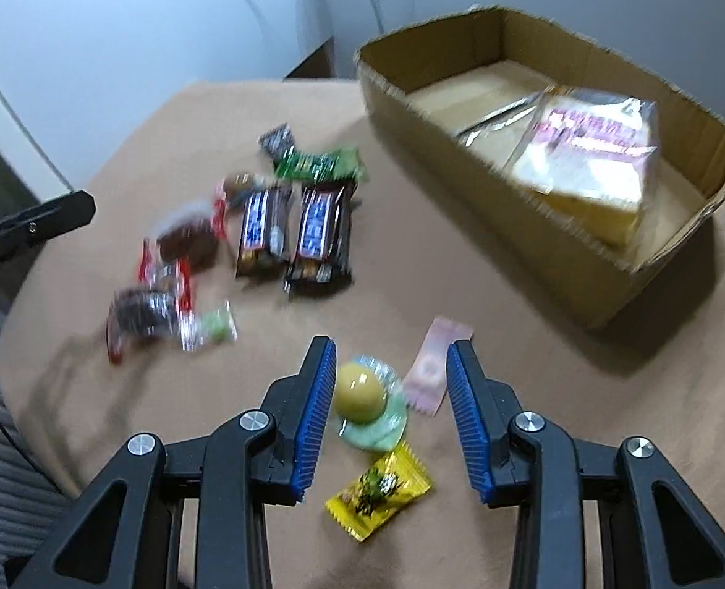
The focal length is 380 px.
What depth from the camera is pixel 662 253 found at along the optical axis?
0.12 m

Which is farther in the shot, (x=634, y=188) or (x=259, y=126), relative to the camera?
(x=259, y=126)

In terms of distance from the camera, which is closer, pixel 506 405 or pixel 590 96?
pixel 506 405

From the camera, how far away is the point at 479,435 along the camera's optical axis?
77 millimetres

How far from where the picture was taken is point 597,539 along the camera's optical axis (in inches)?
5.03

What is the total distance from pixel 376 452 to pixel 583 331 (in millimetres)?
124

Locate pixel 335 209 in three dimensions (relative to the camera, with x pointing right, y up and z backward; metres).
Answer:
(-0.017, 0.053, -0.235)

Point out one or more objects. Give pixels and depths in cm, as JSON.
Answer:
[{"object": "cardboard box", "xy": [447, 135], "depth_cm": 18.0}, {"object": "round yellow sweet", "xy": [362, 392], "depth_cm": 17.5}]

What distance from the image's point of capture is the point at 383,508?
153 mm

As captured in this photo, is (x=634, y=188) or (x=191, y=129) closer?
(x=634, y=188)

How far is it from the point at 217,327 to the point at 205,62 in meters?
0.47

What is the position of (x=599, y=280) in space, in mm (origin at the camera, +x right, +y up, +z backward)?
(101, 4, -140)

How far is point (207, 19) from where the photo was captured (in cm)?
43.5

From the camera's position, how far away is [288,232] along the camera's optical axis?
0.25 m

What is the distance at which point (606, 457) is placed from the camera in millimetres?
67

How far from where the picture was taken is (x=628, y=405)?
15.3 centimetres

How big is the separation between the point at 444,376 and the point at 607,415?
8.8 centimetres

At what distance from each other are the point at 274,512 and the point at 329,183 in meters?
0.20
